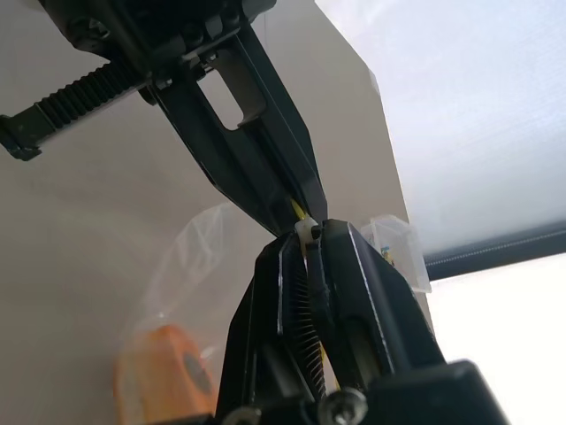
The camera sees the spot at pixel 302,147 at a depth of 117 millimeters.
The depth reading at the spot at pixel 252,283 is 79 millimeters.
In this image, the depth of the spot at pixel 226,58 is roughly 111 millimeters.
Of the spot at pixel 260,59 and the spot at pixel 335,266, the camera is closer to the spot at pixel 335,266.
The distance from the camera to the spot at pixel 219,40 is 103 millimeters.
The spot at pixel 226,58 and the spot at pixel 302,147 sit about 37 millimeters from each other.
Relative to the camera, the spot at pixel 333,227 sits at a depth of 84 millimeters.
